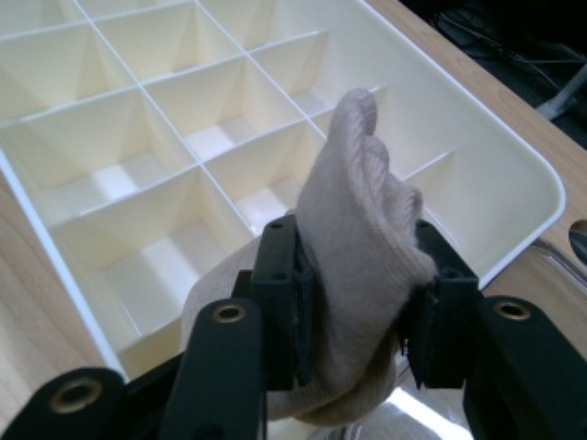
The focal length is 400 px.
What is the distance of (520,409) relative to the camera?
0.052 m

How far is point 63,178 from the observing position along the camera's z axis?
216 millimetres

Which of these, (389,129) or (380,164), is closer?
(380,164)

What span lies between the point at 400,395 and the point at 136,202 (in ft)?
0.497

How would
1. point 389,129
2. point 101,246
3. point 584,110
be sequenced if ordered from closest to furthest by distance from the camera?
point 101,246 → point 389,129 → point 584,110

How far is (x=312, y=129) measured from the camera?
209 millimetres

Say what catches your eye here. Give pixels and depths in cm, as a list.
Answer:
- bin (510, 175): 19.8 cm
- rolled beige sock (354, 248): 7.8 cm

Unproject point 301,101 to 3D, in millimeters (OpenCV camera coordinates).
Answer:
(6, -83, 280)

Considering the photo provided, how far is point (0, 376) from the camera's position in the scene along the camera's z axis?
0.559 ft

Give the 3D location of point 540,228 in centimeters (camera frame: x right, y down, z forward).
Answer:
(10.3, 0.3, 16.1)

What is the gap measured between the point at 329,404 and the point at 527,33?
201.8 centimetres

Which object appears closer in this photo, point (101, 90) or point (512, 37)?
point (101, 90)

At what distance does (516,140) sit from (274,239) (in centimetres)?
15.6

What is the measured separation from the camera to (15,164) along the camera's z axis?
190mm

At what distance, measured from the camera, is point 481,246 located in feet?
0.733

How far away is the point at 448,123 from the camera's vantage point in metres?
0.215

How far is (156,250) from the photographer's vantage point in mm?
208

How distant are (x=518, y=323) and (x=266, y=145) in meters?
0.161
